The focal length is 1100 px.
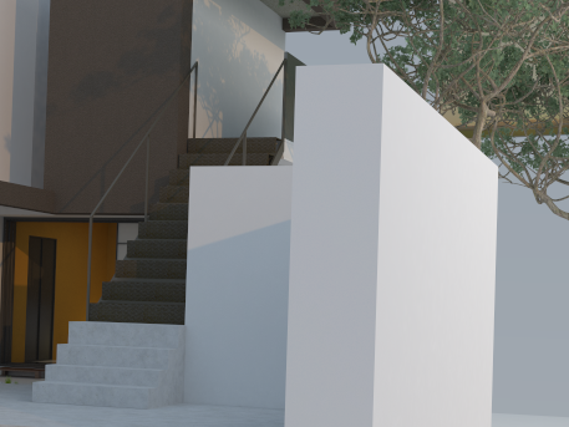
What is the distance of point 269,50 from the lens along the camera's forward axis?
52.3ft

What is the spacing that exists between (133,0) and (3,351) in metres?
4.80

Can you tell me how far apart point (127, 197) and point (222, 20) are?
2756 millimetres

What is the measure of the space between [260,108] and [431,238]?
8827mm

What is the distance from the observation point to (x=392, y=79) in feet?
19.7

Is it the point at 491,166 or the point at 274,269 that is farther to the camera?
the point at 274,269

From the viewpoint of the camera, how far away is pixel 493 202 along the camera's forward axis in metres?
9.53

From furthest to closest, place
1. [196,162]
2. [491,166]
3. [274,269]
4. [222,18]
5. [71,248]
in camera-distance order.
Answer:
1. [71,248]
2. [222,18]
3. [196,162]
4. [274,269]
5. [491,166]

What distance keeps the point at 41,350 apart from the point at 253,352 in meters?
6.02

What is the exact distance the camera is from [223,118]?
14.3 metres

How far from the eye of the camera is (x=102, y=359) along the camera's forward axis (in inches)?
405

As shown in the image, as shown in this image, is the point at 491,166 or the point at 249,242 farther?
the point at 249,242

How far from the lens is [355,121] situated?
5839mm

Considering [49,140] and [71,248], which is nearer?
[49,140]

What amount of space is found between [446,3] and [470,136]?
12.5 metres

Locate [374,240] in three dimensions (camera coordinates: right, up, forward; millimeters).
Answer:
(471, -144, 5749)

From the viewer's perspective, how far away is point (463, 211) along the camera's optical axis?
8133 mm

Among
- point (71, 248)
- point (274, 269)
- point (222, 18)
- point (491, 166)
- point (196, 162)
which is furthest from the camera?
point (71, 248)

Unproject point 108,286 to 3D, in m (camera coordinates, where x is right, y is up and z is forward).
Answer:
(-1.77, -0.75, 11.21)

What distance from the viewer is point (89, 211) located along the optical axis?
1330cm

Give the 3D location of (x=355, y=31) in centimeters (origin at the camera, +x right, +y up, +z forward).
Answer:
(87, 219, 1344)

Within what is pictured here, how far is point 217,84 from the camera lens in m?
14.1

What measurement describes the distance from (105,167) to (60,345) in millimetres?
3351
